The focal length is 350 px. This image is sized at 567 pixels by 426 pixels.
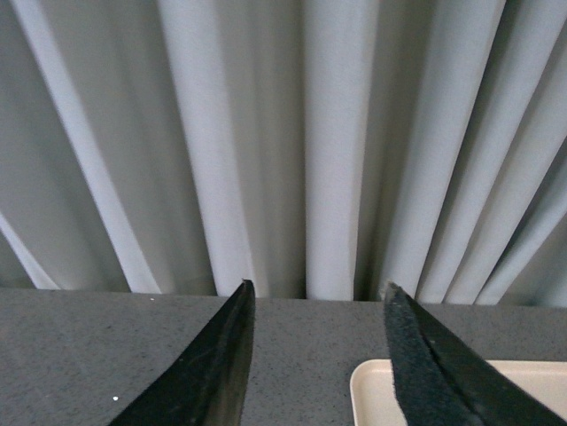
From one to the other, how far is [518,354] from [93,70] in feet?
1.80

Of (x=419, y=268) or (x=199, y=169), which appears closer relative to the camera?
(x=199, y=169)

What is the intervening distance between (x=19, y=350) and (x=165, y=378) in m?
0.49

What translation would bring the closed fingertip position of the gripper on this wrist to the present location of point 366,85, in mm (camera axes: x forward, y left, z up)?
(214, -66, 140)

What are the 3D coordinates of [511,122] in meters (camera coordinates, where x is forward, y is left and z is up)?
(0.314, -0.205, 0.085)

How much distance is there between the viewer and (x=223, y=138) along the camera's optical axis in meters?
0.35

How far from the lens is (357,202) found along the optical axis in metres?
0.39

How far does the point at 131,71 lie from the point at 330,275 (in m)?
0.33

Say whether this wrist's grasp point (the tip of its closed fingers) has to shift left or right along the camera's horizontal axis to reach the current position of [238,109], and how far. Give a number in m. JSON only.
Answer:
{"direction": "left", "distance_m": 0.052}

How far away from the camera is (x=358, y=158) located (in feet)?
1.18

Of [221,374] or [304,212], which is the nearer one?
[221,374]

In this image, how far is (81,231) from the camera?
0.49 metres

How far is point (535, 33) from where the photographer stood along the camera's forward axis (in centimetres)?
28.4

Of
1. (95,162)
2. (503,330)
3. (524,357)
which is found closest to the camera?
(95,162)

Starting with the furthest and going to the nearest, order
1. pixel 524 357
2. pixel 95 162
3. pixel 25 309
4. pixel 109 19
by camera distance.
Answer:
pixel 25 309, pixel 524 357, pixel 95 162, pixel 109 19

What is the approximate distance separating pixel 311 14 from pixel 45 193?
0.38 m

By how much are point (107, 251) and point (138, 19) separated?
0.32 meters

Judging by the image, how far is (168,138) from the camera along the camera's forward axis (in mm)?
404

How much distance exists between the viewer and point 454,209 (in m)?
0.39

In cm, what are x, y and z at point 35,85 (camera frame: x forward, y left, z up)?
(36.9, 26.0, 13.9)

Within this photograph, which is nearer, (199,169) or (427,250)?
(199,169)

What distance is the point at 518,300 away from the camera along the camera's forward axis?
1.598 ft

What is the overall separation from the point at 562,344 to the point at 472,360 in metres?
0.48

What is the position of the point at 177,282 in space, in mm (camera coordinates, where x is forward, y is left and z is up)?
(517, 154, -94)

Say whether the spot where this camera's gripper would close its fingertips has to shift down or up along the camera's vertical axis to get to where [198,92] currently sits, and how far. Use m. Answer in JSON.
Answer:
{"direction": "up", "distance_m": 0.138}

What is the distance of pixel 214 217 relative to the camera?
41.8cm

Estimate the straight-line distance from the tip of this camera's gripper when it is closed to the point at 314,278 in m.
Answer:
0.38
